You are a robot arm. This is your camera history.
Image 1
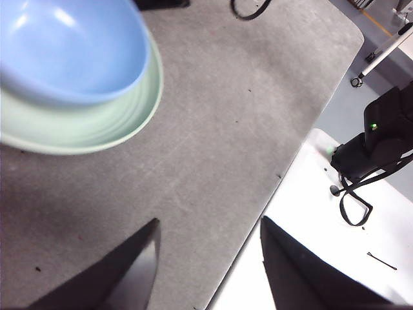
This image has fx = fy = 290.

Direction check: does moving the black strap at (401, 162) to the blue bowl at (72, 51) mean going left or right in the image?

left

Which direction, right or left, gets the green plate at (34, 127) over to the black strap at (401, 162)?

right

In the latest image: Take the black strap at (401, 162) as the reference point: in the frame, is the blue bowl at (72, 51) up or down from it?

up

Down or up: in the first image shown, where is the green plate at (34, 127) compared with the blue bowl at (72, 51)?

down

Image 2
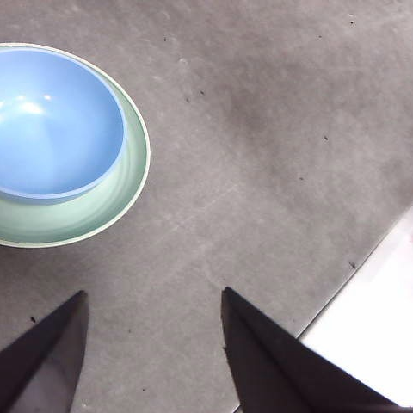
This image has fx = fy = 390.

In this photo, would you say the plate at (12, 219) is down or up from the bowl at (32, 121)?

down

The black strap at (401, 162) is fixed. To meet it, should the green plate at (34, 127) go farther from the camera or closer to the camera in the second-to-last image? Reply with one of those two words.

farther

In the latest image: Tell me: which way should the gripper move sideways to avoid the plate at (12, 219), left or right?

right

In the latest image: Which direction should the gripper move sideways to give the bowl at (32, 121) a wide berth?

right

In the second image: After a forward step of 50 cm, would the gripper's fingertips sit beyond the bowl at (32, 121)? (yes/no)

yes

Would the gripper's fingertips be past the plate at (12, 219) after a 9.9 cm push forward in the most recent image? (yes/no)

no

